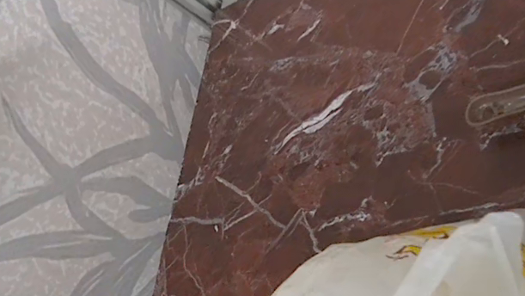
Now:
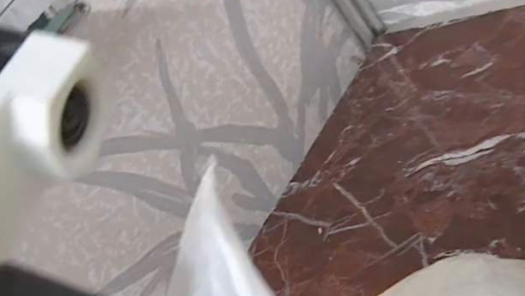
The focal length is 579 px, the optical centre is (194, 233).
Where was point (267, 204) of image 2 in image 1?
[164, 210]
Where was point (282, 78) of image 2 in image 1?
[139, 85]
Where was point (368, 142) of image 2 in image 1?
[234, 127]
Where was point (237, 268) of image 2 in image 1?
moved
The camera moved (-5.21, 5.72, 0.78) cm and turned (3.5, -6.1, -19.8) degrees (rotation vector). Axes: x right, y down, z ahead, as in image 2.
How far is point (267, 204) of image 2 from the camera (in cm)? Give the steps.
In image 1: (164, 210)
Lens distortion: small
Corrected for the turn = (164, 210) rotated by (-3.5, 6.1, 19.8) degrees = (228, 246)
Disparity in y = 246 − 204 = 42 px
Pixels from centre = 246 − 233 = 13 px
Depth = (focal length × move down − pixels from centre × move ahead) ÷ disparity = (579 × 5.72 − 13 × 0.78) ÷ 42 = (3311.88 − 10.14) ÷ 42 = 3301.74 ÷ 42 = 78.6 cm
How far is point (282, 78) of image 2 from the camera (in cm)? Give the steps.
In image 1: (139, 85)
Lens distortion: small, but non-square pixels can throw off triangulation
Depth by eye ≈ 78.0 cm
